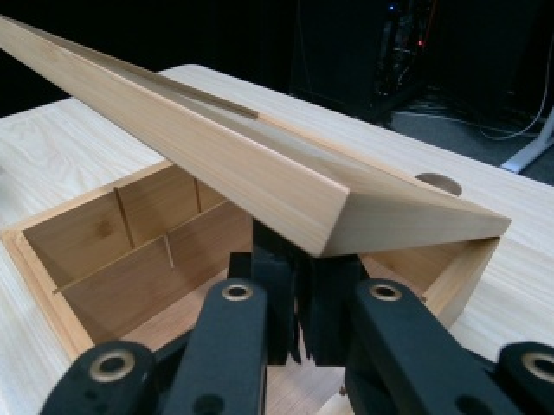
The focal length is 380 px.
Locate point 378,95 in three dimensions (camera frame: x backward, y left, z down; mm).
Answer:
(-1951, -515, -571)

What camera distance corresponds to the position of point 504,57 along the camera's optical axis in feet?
5.92

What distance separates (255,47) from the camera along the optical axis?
164.7 cm

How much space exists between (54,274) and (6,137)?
347 millimetres

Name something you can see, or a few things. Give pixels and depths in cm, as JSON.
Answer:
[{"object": "open box", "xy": [104, 234], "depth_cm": 28.5}]

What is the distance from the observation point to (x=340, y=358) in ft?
0.27

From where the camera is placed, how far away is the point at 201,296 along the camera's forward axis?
0.28 metres

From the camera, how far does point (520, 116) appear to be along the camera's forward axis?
2.04m

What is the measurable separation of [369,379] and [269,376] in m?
0.18

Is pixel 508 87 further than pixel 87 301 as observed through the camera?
Yes

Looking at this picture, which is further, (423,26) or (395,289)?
(423,26)

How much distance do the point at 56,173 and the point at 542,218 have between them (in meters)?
0.52

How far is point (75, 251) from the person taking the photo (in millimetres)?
273

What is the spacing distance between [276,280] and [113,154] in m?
0.44

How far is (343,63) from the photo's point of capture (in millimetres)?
1807

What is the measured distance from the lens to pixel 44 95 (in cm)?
102.1

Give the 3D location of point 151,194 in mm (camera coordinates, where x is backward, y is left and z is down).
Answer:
(-300, 102, -11)

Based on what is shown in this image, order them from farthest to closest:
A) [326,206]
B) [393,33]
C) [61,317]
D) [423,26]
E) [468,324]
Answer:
[423,26] → [393,33] → [468,324] → [61,317] → [326,206]
